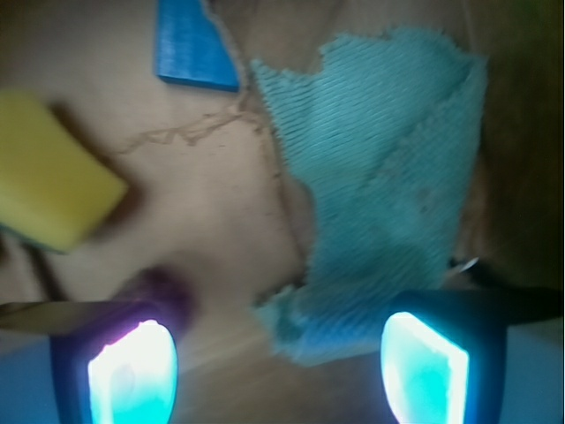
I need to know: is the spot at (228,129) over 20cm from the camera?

No.

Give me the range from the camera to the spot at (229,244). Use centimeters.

Around 12.5cm.

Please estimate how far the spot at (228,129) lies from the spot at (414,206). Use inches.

Around 3.0in.

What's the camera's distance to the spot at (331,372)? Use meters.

Around 0.132m.

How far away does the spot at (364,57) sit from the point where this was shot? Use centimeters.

Around 10.4cm.

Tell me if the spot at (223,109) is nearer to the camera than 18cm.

Yes.

